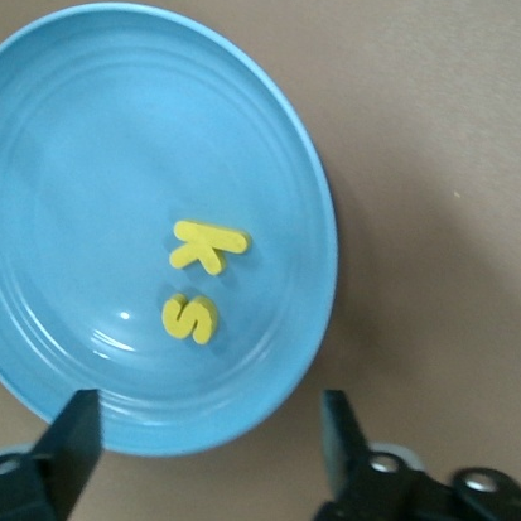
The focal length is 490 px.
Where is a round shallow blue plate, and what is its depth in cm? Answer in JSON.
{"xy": [117, 122], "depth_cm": 22.1}
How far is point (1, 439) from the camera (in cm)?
28.6
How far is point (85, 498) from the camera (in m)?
0.274
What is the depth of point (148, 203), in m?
0.223
